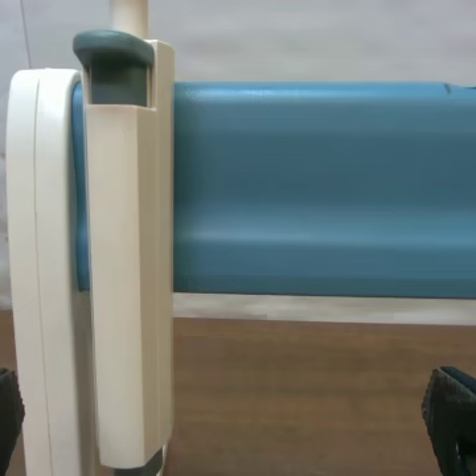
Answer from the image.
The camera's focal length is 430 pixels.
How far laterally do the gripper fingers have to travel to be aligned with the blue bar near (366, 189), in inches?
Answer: 1.8 to the right
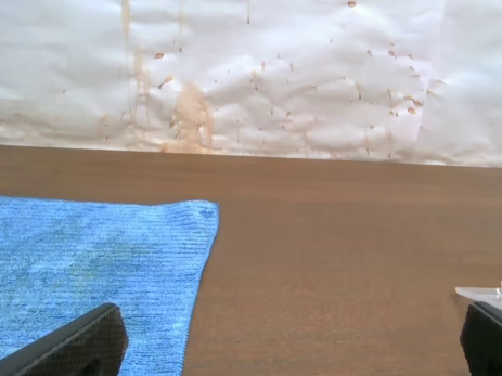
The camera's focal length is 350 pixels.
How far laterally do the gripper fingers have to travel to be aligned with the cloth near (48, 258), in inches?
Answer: 10.2 to the left
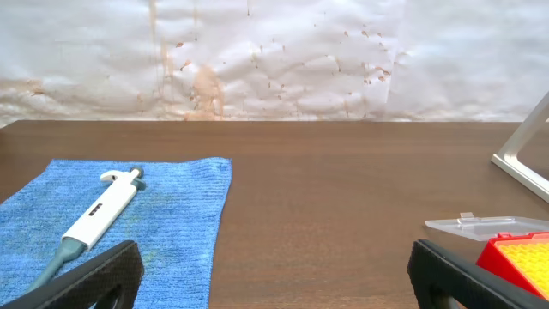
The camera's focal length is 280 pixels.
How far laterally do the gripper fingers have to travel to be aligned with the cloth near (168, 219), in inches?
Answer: 5.5 to the left
